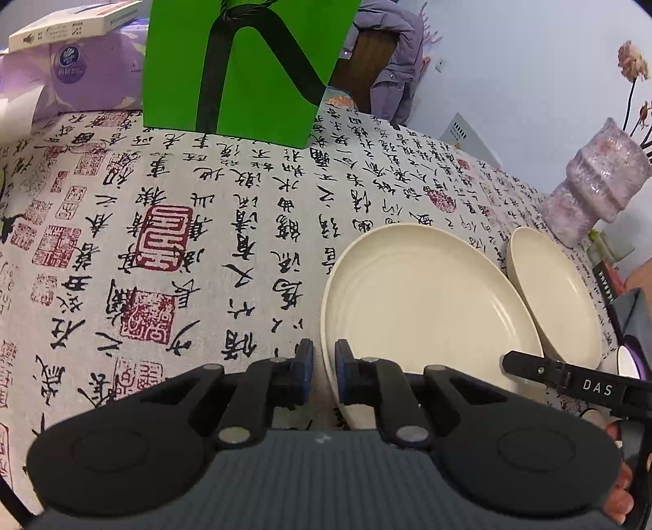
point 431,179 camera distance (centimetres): 35.6
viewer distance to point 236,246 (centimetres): 20.5
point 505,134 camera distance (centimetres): 98.1
